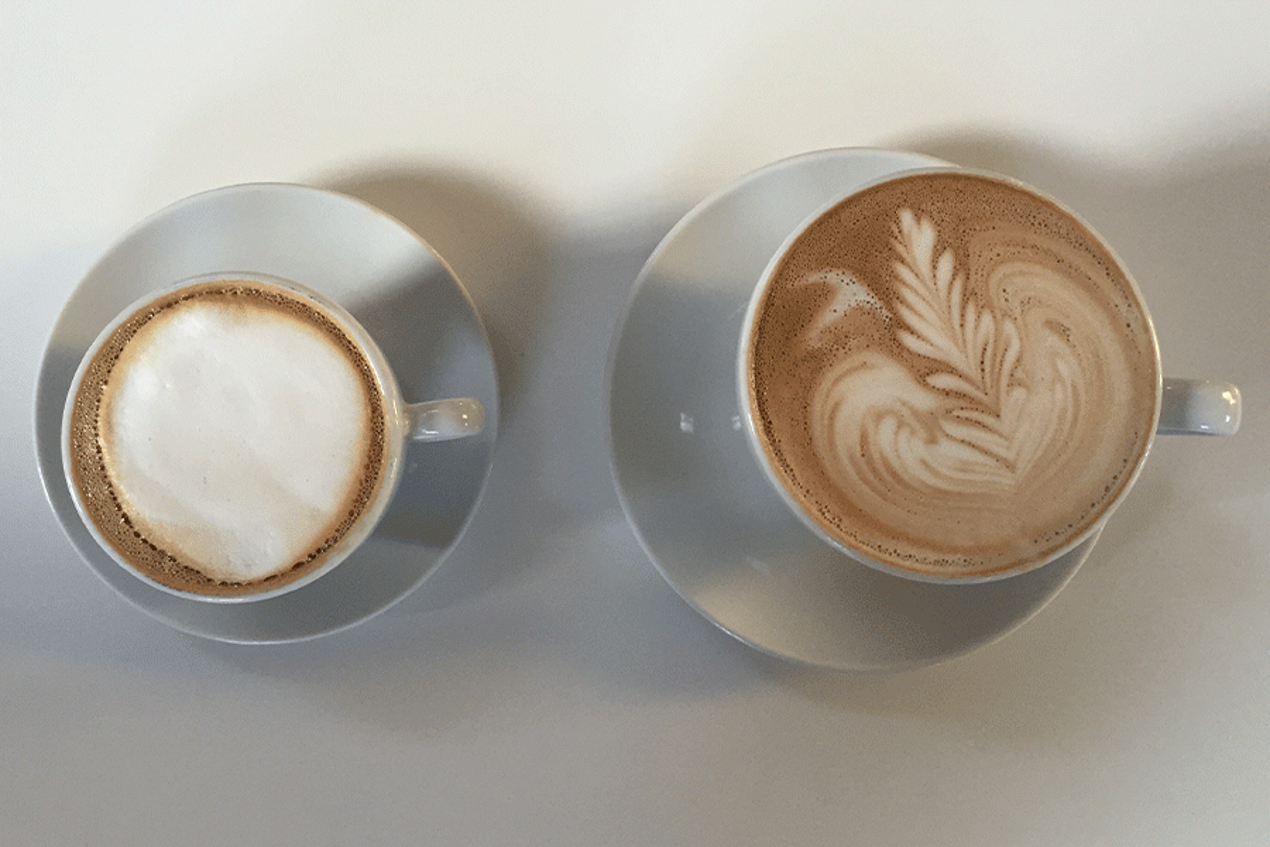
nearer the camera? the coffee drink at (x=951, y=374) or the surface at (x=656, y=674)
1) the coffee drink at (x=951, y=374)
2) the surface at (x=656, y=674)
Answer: 1
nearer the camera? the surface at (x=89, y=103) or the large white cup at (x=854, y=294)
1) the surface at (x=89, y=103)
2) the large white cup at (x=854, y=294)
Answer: 2
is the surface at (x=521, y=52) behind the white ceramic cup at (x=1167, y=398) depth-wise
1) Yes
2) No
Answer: 1
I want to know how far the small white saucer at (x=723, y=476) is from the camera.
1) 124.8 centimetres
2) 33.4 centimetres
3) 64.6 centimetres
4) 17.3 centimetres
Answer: 2
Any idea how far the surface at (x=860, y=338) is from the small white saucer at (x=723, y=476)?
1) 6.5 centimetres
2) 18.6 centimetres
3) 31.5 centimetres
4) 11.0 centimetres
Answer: 1
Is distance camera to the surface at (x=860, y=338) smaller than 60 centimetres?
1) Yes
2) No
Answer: 1
